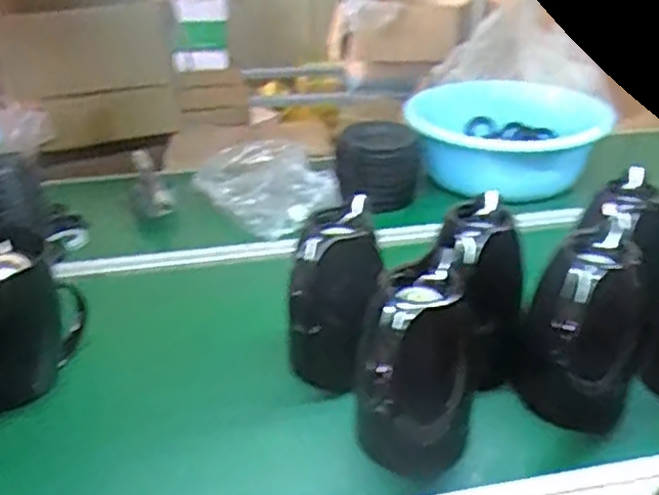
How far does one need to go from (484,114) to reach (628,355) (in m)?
0.78

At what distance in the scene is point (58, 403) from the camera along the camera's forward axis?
0.84 m

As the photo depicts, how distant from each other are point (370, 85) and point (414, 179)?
1620 millimetres

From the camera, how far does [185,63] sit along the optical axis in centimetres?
209.5

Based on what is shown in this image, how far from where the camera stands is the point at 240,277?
1038 millimetres

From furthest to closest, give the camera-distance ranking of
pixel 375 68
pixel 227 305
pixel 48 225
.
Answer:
pixel 375 68 > pixel 48 225 > pixel 227 305

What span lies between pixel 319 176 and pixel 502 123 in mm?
486

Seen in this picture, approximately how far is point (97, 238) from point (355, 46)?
188.0 cm

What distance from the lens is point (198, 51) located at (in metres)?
2.22

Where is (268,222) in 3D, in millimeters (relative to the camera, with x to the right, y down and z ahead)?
(-103, -42, 1155)

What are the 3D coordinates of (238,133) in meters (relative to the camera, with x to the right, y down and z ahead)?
(-0.272, -0.343, 2.056)

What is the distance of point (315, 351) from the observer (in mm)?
809

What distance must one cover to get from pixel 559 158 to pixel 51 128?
3.779 ft

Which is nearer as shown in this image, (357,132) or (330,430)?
(330,430)

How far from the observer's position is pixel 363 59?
2.86 meters

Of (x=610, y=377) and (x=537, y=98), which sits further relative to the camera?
(x=537, y=98)

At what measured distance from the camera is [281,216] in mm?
1173

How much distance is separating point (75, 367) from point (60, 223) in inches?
13.05

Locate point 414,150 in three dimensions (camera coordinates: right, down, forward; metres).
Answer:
(0.157, -0.177, 1.256)

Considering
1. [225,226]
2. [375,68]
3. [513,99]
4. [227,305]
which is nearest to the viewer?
[227,305]

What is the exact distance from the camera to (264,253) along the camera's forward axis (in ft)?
3.52

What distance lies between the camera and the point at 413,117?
1.25m

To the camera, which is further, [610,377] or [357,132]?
[357,132]
